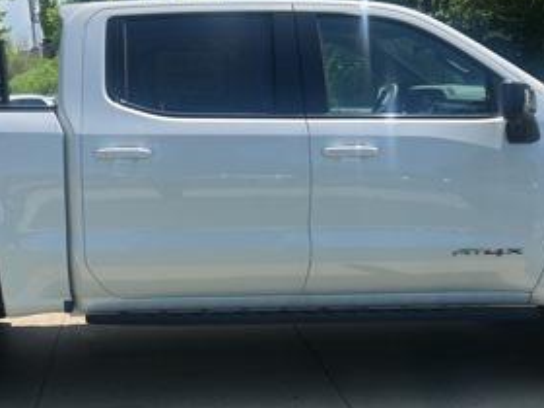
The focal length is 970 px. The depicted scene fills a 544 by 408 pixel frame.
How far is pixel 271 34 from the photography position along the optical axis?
16.6 ft

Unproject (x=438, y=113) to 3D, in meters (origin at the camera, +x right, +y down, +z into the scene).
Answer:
(0.84, -0.46, 5.03)

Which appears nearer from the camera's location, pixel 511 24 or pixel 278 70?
pixel 278 70

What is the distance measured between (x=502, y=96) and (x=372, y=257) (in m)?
1.01

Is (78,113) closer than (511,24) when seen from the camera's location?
Yes

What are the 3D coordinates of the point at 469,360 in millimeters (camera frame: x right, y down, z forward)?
(1197, 955, 5939)

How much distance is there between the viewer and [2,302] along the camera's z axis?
4767mm

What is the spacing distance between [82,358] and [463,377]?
233 cm

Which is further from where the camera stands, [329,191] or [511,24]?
[511,24]

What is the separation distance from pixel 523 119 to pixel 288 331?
2.37m

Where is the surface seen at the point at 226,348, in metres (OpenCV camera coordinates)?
(-0.29, 0.92, 6.14)

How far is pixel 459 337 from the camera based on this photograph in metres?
6.47

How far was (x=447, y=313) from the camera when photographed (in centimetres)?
509

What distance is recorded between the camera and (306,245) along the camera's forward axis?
4882mm

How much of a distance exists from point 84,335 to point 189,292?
1.92m

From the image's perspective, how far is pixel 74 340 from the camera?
253 inches

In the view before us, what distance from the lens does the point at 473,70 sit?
16.7 feet

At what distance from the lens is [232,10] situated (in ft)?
16.6

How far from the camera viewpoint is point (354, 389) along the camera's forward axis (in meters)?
5.35

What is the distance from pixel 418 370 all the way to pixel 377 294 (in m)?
0.87

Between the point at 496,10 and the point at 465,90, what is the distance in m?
15.1
